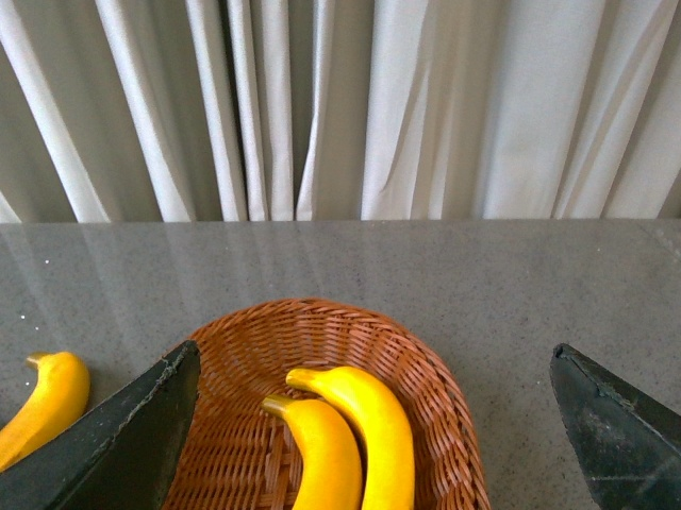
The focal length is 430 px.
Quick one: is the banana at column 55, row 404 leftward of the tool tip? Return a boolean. True
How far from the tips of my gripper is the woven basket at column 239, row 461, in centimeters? Something like 25.8 cm.
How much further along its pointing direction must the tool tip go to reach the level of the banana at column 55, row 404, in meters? Around 0.155 m to go.
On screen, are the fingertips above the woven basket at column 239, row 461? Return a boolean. True.
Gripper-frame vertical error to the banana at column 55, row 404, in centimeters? Shift 19.7 cm down.
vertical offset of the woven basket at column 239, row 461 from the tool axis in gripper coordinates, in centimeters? Shift 21.4 cm down.
